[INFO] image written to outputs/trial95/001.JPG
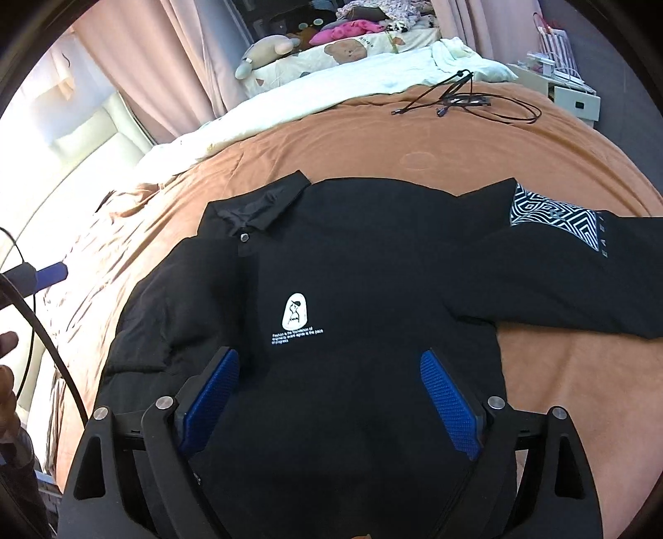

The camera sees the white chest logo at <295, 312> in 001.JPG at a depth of 254 mm.
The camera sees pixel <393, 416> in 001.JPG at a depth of 168 mm.
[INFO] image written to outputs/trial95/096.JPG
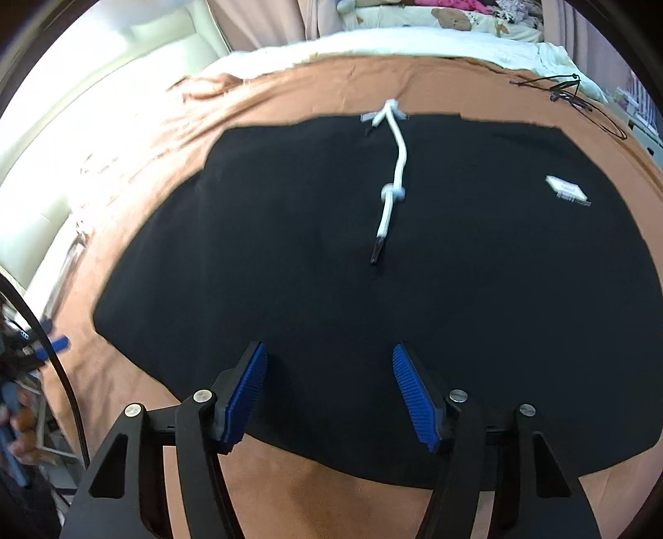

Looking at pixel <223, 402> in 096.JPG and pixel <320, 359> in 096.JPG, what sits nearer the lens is pixel <223, 402> in 096.JPG.
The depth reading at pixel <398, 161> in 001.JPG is 394 mm.
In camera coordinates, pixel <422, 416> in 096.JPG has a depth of 75 mm.
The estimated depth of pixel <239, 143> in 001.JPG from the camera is 679 mm.
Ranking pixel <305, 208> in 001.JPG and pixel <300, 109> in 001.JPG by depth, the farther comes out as pixel <300, 109> in 001.JPG.
